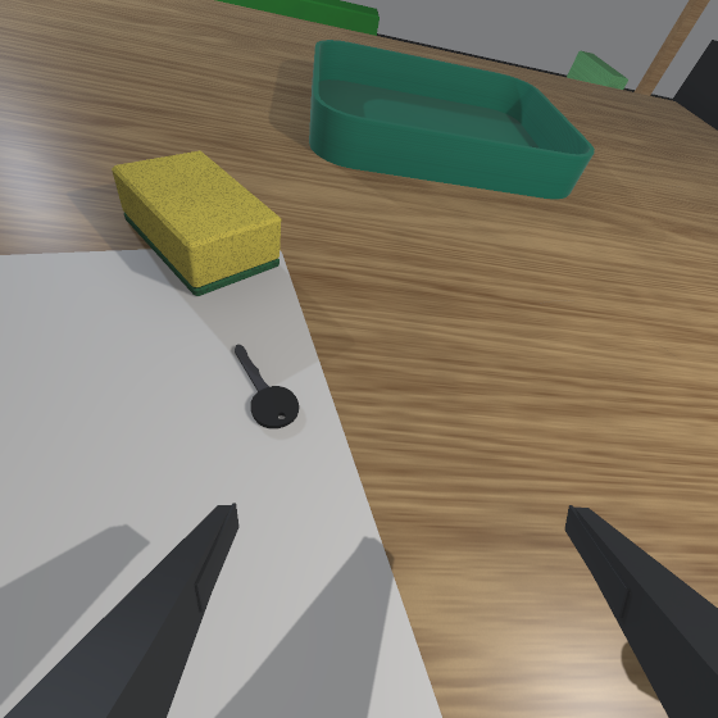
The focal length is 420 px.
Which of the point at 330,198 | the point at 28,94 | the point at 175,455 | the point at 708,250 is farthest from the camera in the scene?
the point at 708,250

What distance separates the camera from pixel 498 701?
151 mm

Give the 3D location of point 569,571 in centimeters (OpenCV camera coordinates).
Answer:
(9.5, 9.5, 18.7)

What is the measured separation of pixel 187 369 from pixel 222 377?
1.8 cm

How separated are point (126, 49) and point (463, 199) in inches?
17.66

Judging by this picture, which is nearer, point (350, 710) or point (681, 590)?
point (681, 590)

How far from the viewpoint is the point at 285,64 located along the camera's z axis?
0.568 metres

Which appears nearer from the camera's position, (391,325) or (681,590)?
(681,590)

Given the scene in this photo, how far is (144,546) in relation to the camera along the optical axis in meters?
0.162

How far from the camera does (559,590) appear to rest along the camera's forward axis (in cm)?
18.0

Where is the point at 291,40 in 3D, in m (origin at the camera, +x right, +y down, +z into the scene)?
(-0.105, -0.497, 0.649)

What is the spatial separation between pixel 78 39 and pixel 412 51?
1.699 feet

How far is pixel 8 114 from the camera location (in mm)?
354

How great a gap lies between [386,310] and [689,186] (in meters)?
0.526

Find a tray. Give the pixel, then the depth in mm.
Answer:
(445, 109), 557 mm

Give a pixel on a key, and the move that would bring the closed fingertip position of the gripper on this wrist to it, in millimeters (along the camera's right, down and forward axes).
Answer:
[268,398], offset (-60, -31, 76)

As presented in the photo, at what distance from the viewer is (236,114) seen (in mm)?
436

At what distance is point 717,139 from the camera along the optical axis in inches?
28.55

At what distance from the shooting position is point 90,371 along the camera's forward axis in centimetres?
20.7

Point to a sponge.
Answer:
(199, 219)
